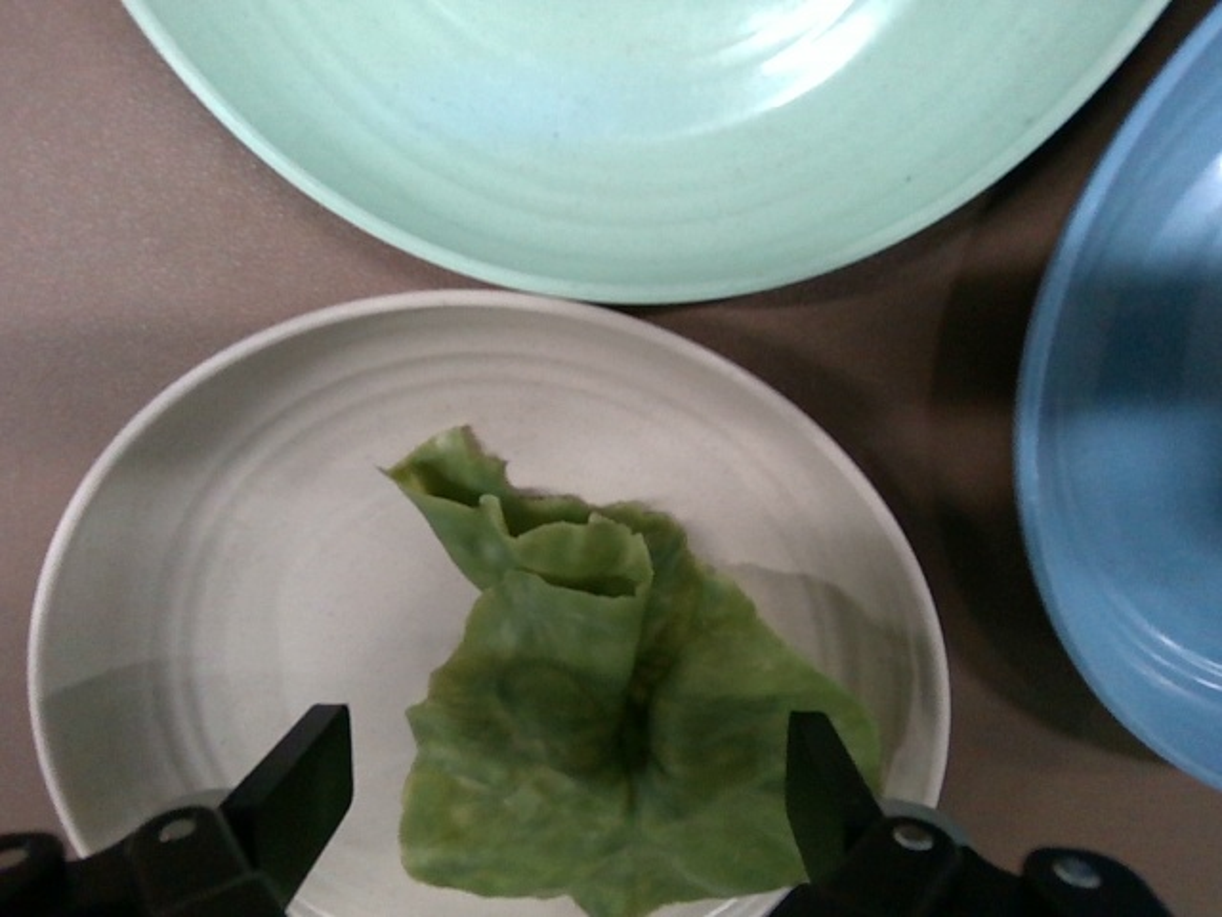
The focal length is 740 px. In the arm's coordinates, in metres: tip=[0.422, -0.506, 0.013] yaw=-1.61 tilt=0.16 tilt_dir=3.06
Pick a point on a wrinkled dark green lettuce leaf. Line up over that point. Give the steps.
Wrinkled dark green lettuce leaf: pixel (600, 725)
Going straight down, the gripper lands at: (570, 746)
Gap right in the image ~ 0.007 m
Gap up in the image ~ 0.007 m
Image right, in the arm's axes = (cos(yaw), sin(yaw)) = (cos(-1.61), sin(-1.61)) = (-0.039, -0.999)
Image up, in the arm's axes = (-sin(yaw), cos(yaw)) = (0.999, -0.039)
Move = gap right * image right + gap up * image up = 0.007 * (-0.039, -0.999) + 0.007 * (0.999, -0.039) = (0.007, -0.007) m
New position = tip + move = (0.422, -0.506) + (0.007, -0.007) = (0.429, -0.513) m
Distance to move = sqrt(0.007**2 + (-0.007)**2) = 0.010 m
Already lined up (within 0.02 m)? 0.010 < 0.02, so yes
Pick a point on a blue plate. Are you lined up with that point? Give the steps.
Blue plate: pixel (1117, 444)
Going straight down, the gripper lands at: (570, 746)
Gap right in the image ~ 0.123 m
Gap up in the image ~ 0.063 m
Image right, in the arm's axes = (cos(yaw), sin(yaw)) = (cos(-1.61), sin(-1.61)) = (-0.039, -0.999)
Image up, in the arm's axes = (-sin(yaw), cos(yaw)) = (0.999, -0.039)
Move = gap right * image right + gap up * image up = 0.123 * (-0.039, -0.999) + 0.063 * (0.999, -0.039) = (0.058, -0.125) m
New position = tip + move = (0.422, -0.506) + (0.058, -0.125) = (0.480, -0.631) m
Distance to move = sqrt(0.058**2 + (-0.125)**2) = 0.138 m
Lined up (within 0.02 m)? 0.138 >= 0.02, so no
